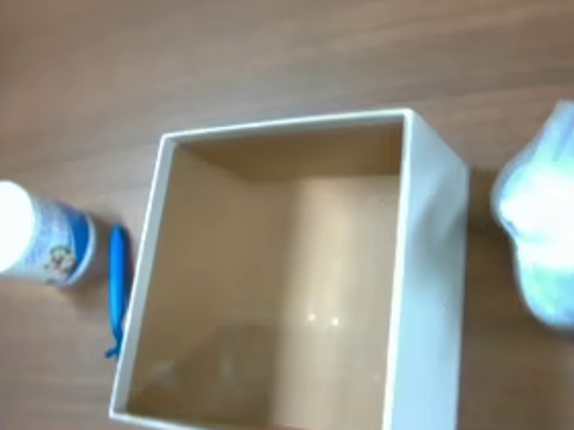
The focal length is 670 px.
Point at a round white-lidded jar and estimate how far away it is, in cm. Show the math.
Location: (25, 238)
Edge pixels: (12, 276), (46, 199)
Size in pixels = √((46 - 12)² + (276 - 199)²) = 84 px
Physical size ≈ 6.9 cm
Distance = focal length · physical size / size in pixels = 670 · 6.9 / 84 = 55.0 cm
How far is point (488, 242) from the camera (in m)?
0.441
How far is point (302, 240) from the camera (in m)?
0.512
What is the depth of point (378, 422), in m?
0.433
